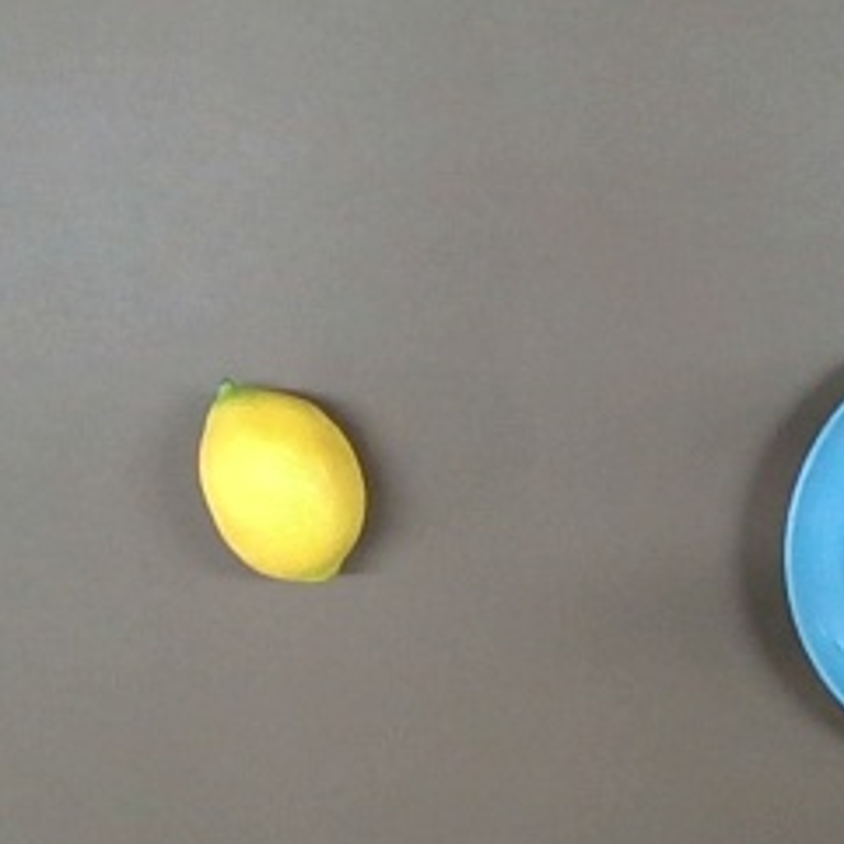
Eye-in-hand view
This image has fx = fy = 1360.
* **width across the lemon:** 7.0 cm.
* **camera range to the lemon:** 55.5 cm.
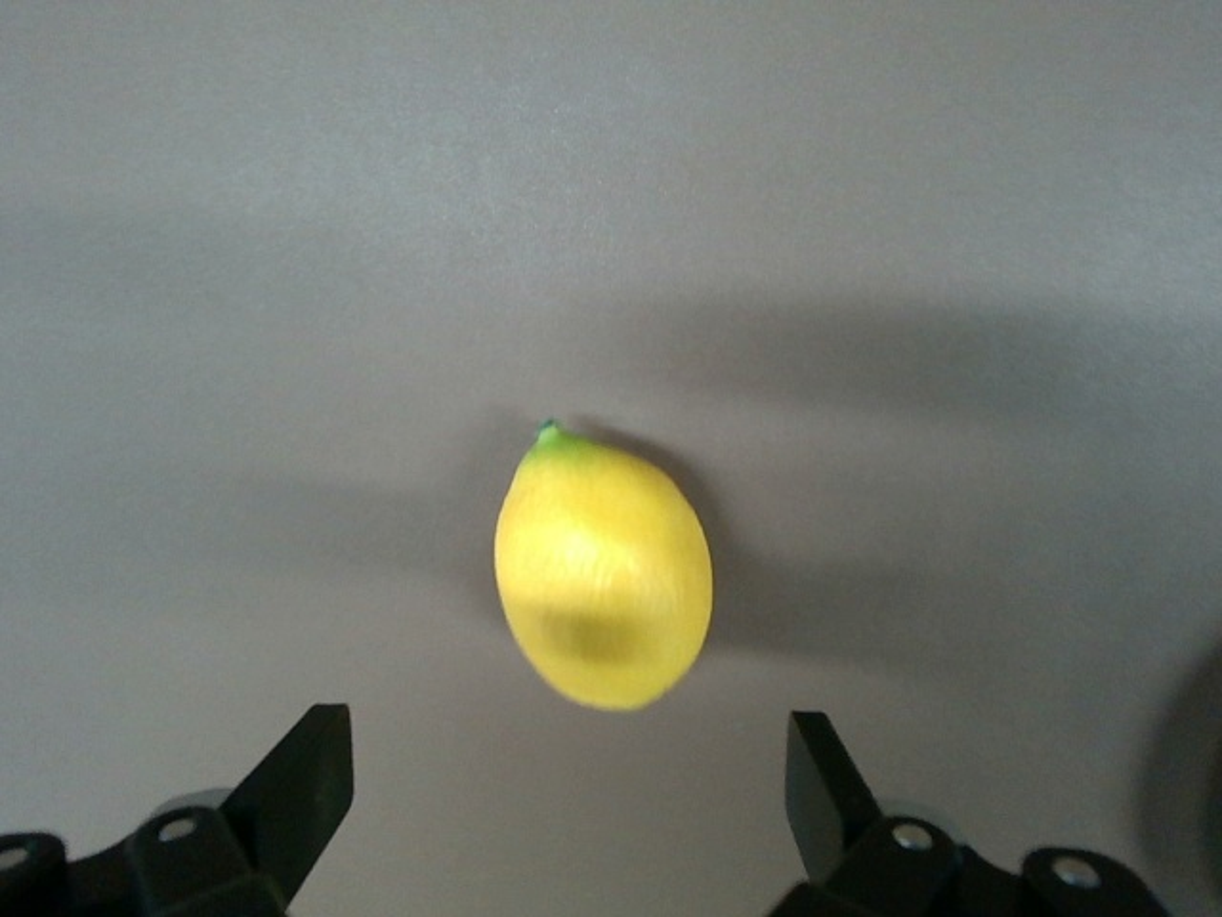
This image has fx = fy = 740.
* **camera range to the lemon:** 20.2 cm.
